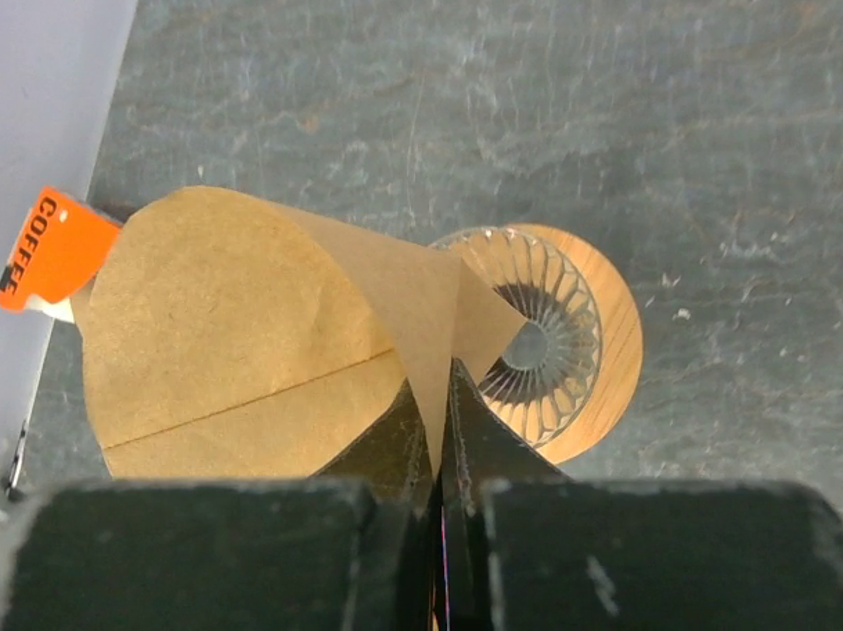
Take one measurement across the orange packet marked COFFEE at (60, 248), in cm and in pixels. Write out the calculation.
True size: about 11.1 cm
Edge pixels: (29, 307), (84, 205)
Size in pixels = sqrt((84 - 29)^2 + (307 - 205)^2) = 116 px
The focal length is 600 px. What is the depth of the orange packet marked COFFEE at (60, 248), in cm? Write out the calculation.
Depth = focal length * true size / size in pixels = 600 * 11.1 / 116 = 57.4 cm
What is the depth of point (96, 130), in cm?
63.8
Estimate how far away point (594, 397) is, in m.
0.277
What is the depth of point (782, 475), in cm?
37.2
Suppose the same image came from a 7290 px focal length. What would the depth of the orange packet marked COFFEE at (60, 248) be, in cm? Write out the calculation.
Depth = focal length * true size / size in pixels = 7290 * 11.1 / 116 = 697.6 cm
